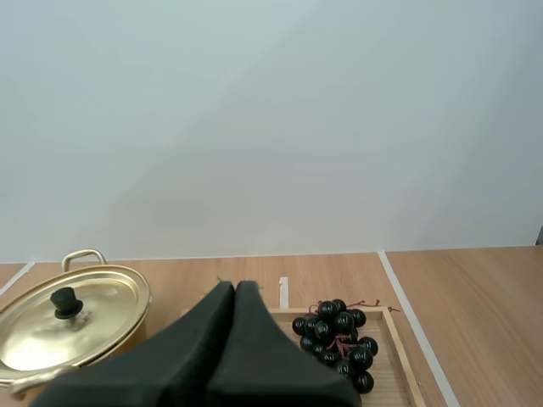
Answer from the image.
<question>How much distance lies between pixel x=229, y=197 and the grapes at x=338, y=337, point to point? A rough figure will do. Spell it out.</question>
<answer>twenty-seven centimetres</answer>
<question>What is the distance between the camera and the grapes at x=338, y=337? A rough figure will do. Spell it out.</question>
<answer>thirty-four centimetres</answer>
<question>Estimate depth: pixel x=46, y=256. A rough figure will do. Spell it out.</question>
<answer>fifty-eight centimetres</answer>
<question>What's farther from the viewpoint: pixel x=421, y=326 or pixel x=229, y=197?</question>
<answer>pixel x=229, y=197</answer>
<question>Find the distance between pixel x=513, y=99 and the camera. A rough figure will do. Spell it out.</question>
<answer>forty-four centimetres</answer>
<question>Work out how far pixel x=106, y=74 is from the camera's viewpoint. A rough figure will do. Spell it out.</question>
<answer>forty-three centimetres</answer>
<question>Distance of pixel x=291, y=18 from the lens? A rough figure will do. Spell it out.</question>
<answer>forty centimetres</answer>
